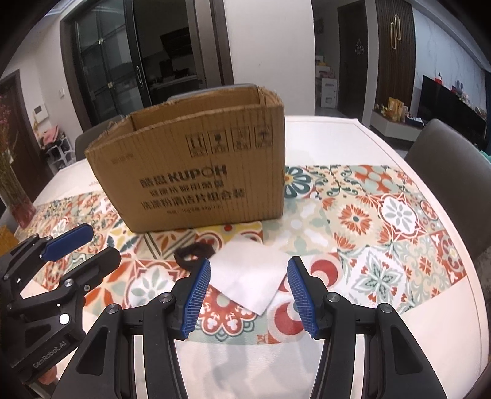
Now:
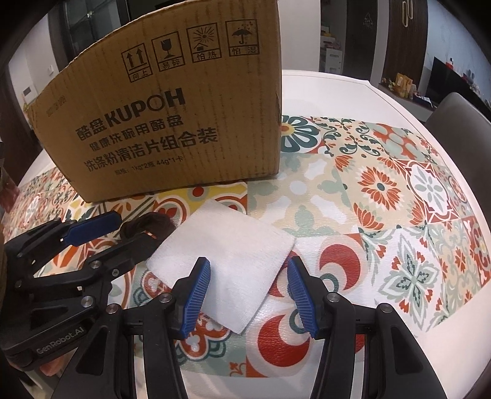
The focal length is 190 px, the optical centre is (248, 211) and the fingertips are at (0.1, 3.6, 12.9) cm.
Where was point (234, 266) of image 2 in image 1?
[253, 276]
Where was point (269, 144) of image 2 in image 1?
[277, 198]
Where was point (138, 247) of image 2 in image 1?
[194, 268]
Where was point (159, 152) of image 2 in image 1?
[205, 201]
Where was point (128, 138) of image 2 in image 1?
[183, 191]
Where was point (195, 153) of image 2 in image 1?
[229, 203]
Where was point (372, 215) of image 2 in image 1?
[347, 239]
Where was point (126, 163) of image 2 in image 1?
[178, 207]
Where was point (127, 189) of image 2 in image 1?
[172, 224]
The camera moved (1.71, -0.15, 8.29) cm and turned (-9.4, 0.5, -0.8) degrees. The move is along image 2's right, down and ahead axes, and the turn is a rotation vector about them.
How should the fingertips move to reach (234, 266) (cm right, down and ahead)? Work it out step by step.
Match in image 1: (253, 276)
Lens distortion: too large to triangulate
Estimated depth ≈ 12.2 cm
Right of the camera ≈ -1.0 cm
Down from the camera ≈ 3.7 cm
From the fingertips = (right, down, depth) - fingertips = (-1.0, 3.7, 12.2) - (0.1, 3.6, 12.9) = (-1.1, 0.1, -0.7) cm
Between the fingers? yes
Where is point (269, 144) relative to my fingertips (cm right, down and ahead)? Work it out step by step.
Match in image 1: (277, 198)
Lens distortion: too large to triangulate
Estimated depth ≈ 13.5 cm
Right of the camera ≈ 1.6 cm
Down from the camera ≈ -5.0 cm
From the fingertips = (right, down, depth) - fingertips = (1.6, -5.0, 13.5) - (0.1, 3.6, 12.9) = (1.5, -8.6, 0.6) cm
Between the fingers? no
